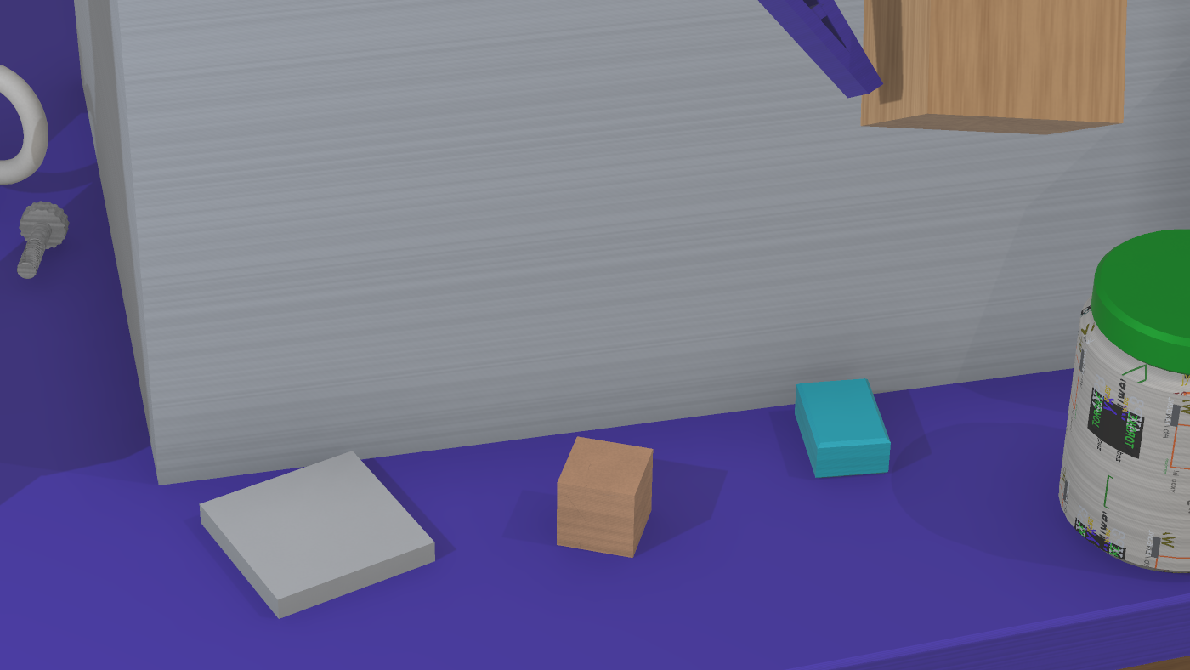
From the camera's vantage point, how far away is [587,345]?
1164 mm

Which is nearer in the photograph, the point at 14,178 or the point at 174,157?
the point at 174,157

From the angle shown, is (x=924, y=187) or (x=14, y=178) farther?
(x=14, y=178)

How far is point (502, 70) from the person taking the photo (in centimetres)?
108.8

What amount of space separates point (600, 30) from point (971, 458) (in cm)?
22.4

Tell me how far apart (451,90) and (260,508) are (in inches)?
6.65

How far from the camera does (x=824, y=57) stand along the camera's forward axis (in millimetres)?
727

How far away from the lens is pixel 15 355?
4.006 feet

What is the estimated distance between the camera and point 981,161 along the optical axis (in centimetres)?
115.7

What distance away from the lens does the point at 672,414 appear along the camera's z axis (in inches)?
46.90

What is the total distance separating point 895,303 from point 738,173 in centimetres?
9.2

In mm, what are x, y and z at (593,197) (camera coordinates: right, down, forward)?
(0, -49, 1127)

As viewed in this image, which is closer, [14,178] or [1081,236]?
[1081,236]

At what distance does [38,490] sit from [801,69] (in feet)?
1.04

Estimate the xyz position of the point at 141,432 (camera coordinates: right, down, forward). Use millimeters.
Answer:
(-171, 37, 1182)

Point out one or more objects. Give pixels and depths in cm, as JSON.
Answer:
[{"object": "block", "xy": [841, 428], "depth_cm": 116.2}, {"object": "tile", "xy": [316, 534], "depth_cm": 111.9}]

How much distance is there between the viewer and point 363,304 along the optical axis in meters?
1.13

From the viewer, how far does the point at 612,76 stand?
1099 mm
